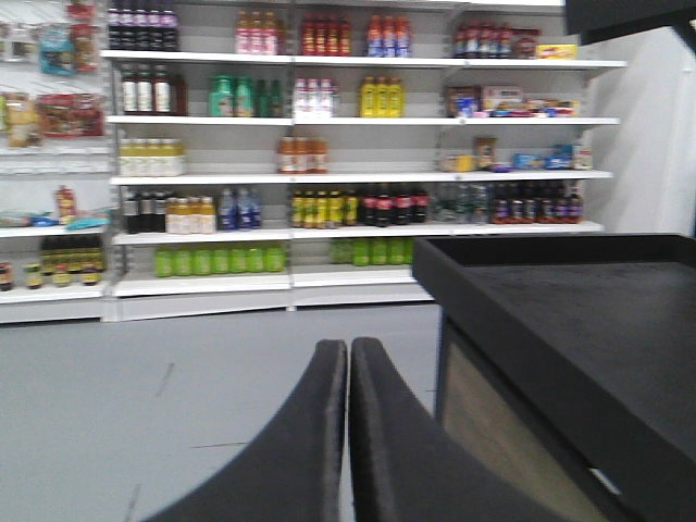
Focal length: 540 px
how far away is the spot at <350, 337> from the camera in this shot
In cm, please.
That's 248.9 cm.
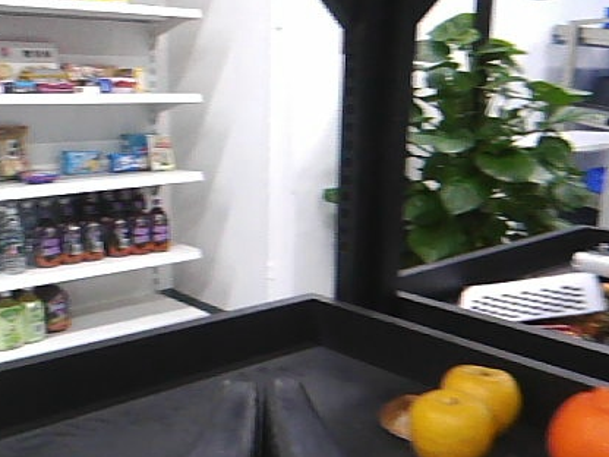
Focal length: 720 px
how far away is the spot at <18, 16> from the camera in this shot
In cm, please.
That's 246.6 cm.
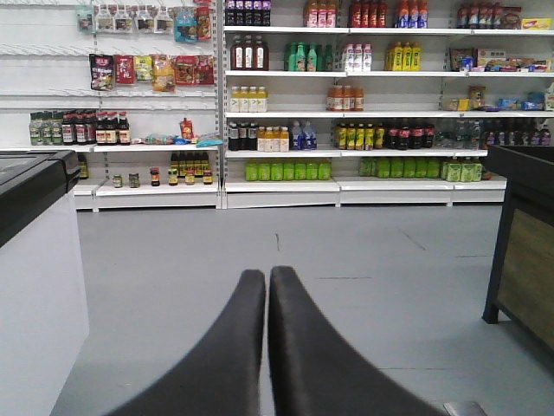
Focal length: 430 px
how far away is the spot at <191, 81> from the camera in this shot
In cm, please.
That's 322.9 cm.
